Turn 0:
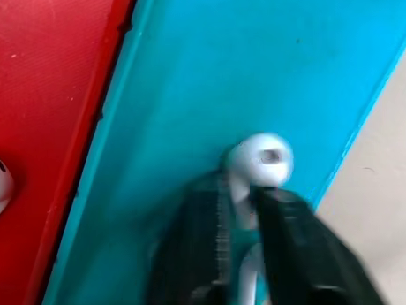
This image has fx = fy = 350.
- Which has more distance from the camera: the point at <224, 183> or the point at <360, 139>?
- the point at <360, 139>
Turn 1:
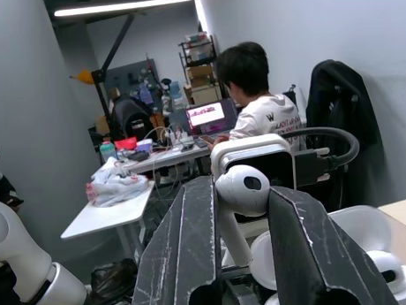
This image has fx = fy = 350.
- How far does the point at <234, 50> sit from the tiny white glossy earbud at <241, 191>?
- approx. 126.4 cm
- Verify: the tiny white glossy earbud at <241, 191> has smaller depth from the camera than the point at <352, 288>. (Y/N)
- N
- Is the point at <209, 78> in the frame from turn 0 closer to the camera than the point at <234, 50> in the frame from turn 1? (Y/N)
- Y
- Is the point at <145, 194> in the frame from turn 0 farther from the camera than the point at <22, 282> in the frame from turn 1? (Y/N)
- N
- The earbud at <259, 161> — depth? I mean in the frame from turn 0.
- approx. 9.3 cm
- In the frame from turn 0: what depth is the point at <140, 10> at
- approx. 8.1 cm
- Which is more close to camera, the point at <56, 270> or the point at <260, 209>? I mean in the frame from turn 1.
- the point at <260, 209>
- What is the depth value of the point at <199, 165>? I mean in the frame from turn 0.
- approx. 9.7 cm
